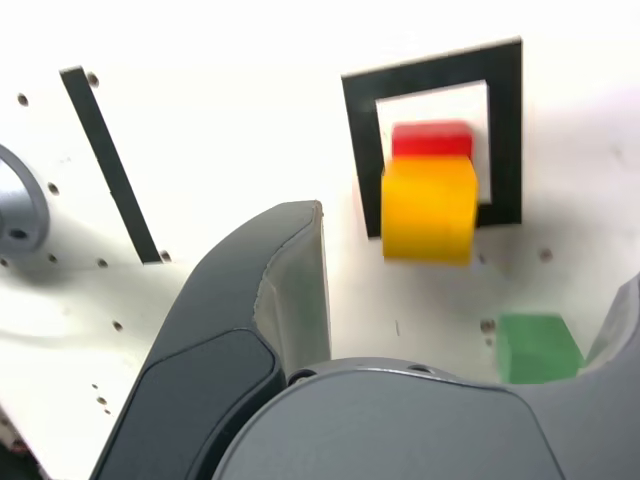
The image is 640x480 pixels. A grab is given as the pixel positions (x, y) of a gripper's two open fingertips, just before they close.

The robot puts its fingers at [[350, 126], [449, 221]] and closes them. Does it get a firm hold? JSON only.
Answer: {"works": false, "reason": "finger_hits_object"}

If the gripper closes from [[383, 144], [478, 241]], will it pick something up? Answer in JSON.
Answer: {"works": true}

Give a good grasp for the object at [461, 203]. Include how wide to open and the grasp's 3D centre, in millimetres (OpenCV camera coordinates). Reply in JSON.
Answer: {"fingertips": [[362, 189], [494, 189]], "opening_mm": 64, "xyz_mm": [54, -25, 195]}

